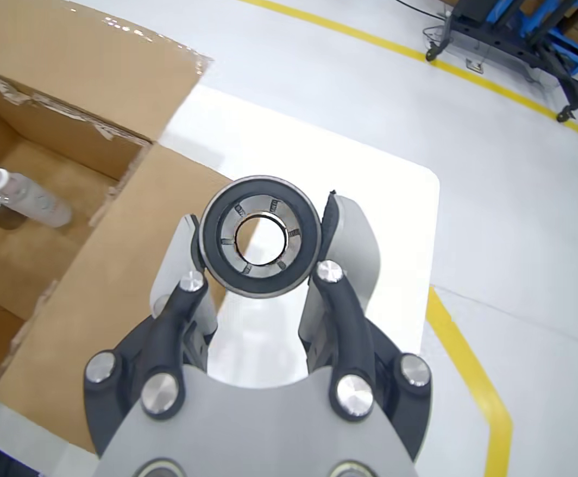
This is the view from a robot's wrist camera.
**Question:** What distance separates the surface at (x=415, y=346) from the camera in inches? Number only.
**Answer:** 14.9

**Question:** Can you estimate how far the surface at (x=149, y=275) is from the surface at (x=90, y=377) in inches? Number only.
**Answer:** 5.7

**Question:** Quick check: how far is the surface at (x=520, y=159) from the surface at (x=87, y=173) in inches? Number only.
**Answer:** 74.5

**Question:** Tell me the distance from the viewpoint to the surface at (x=438, y=374). Use inches. Number only.
**Answer:** 36.2

**Question:** How far does the camera sit from the surface at (x=87, y=173) in inches? Number only.
**Answer:** 13.8

**Question:** is the surface at (x=90, y=377) further away than 1.8 inches from cam
(Y/N)
**Answer:** Y.

